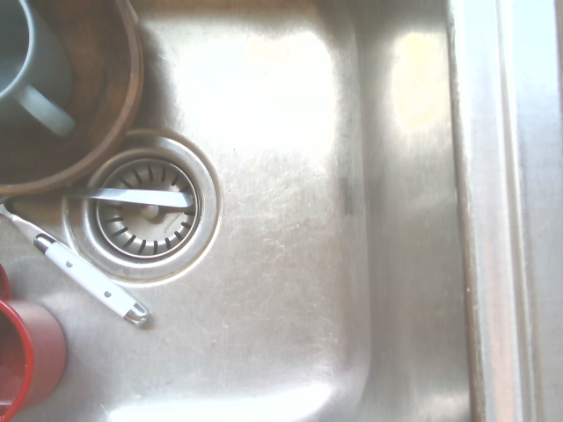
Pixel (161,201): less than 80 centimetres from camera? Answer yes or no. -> yes
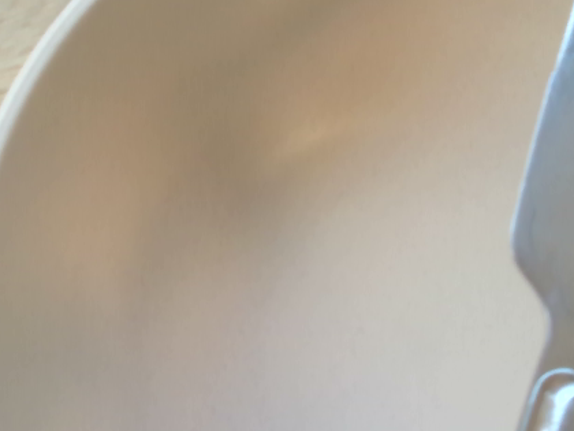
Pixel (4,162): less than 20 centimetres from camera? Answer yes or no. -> yes
